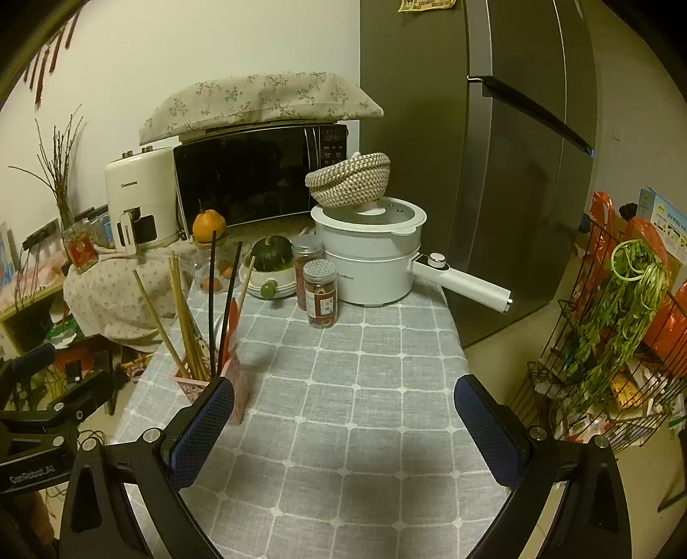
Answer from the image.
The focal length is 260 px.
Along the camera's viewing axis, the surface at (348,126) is 84.7 cm out.
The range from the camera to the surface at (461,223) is 56.5 cm.
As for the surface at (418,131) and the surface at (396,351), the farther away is the surface at (418,131).
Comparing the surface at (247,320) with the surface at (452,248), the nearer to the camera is the surface at (247,320).
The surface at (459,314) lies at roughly 71.9 cm from the camera.
